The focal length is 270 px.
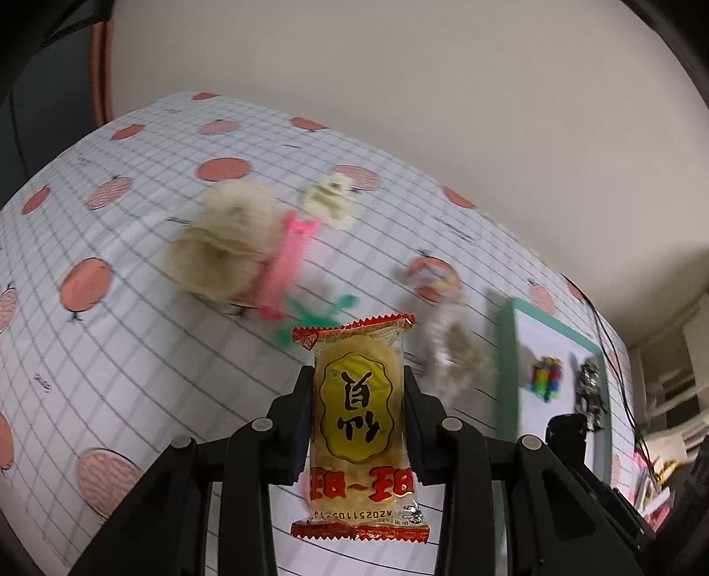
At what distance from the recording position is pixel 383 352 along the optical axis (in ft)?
0.349

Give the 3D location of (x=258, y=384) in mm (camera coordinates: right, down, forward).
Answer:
(-67, 57, 180)

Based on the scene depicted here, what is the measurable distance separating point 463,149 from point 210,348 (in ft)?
1.523

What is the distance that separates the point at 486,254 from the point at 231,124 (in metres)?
0.461

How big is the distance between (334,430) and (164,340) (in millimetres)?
161

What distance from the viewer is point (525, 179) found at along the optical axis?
366 mm

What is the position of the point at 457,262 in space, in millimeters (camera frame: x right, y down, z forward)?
(128, -53, 313)

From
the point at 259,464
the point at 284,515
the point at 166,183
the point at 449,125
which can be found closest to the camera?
the point at 259,464

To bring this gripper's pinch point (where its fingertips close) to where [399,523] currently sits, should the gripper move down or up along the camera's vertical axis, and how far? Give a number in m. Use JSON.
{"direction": "down", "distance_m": 0.039}

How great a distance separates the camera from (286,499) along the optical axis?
14.3 cm

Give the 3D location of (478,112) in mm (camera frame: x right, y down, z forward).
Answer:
(206, -316, 329)

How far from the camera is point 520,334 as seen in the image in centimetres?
27.9

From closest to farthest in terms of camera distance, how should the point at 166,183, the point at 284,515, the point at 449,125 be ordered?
the point at 284,515, the point at 166,183, the point at 449,125

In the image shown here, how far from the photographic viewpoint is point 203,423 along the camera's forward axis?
0.504 feet

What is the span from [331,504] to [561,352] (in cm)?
36.4

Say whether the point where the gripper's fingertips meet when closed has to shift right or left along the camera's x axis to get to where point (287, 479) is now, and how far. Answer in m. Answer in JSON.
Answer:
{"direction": "left", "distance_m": 0.018}

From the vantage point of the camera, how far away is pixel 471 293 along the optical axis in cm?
29.3

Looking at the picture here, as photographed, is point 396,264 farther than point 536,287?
No

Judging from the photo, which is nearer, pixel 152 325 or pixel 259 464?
pixel 259 464

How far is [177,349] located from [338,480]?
6.27 inches

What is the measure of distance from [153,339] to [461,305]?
0.961 ft

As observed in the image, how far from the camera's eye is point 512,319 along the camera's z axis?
251 millimetres

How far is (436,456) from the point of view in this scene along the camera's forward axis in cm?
6.8

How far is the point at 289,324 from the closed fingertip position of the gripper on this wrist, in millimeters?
94

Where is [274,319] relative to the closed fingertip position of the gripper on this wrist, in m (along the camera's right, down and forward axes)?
(-0.059, -0.024, 0.068)

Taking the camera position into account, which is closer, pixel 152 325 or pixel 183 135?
pixel 152 325

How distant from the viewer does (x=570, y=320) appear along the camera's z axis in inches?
13.49
